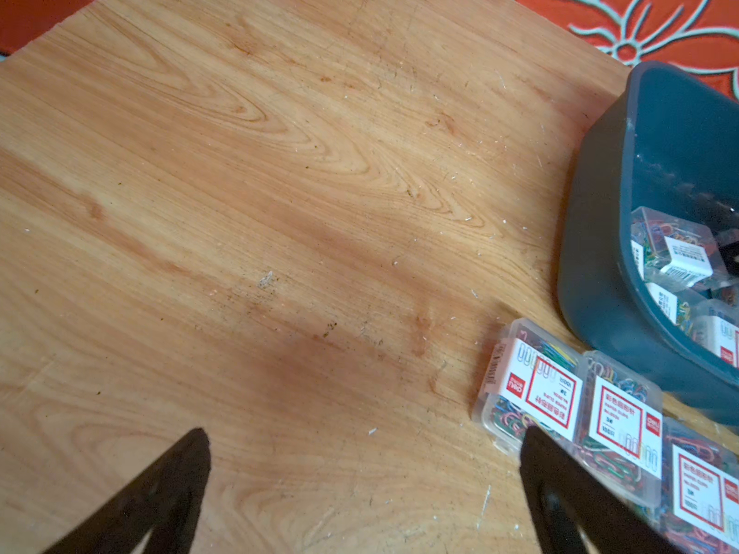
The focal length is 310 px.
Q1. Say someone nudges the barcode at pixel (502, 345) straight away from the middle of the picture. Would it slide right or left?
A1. Right.

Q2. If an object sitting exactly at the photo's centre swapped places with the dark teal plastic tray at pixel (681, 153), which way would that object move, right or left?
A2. Right.

